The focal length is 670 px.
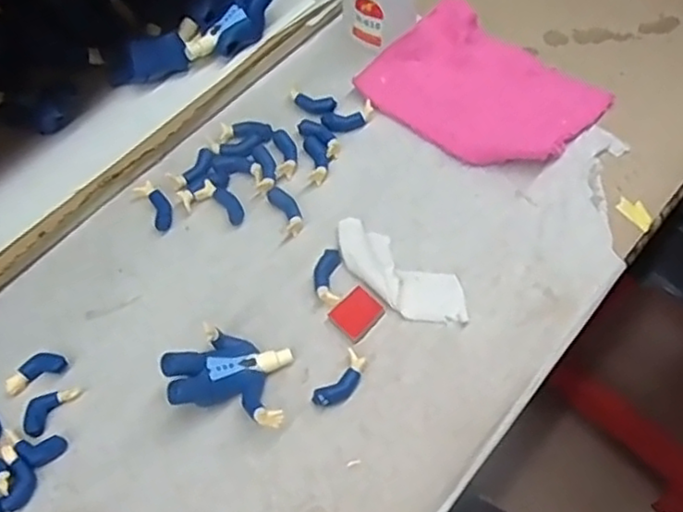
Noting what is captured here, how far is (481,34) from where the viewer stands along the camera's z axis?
15.46 inches

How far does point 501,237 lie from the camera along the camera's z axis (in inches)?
13.38

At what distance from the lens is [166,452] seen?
0.954ft

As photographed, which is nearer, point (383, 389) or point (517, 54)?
point (383, 389)

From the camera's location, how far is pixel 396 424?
0.969 feet

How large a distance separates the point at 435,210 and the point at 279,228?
0.08 metres

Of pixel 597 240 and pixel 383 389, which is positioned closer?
pixel 383 389

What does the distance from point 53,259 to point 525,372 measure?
23.8cm

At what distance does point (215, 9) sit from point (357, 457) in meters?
0.26

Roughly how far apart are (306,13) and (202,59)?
0.07 meters

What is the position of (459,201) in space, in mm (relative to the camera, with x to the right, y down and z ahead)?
(62, -29, 352)

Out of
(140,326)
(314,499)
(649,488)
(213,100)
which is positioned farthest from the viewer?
(649,488)

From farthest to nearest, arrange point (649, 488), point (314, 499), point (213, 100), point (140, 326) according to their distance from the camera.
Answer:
point (649, 488), point (213, 100), point (140, 326), point (314, 499)

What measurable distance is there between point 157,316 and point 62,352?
47 millimetres

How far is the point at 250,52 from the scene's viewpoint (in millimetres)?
379

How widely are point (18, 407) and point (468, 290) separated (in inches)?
8.58

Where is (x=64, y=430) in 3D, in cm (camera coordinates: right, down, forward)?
(-12.6, 7.9, 29.7)

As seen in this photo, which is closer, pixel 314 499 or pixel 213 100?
pixel 314 499

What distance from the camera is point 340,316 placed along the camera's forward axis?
1.038ft

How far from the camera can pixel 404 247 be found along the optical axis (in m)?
0.34

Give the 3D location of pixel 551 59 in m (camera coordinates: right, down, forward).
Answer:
(0.122, -0.114, 0.395)

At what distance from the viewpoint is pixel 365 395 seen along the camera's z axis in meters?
0.30

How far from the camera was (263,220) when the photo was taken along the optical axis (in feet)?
1.14
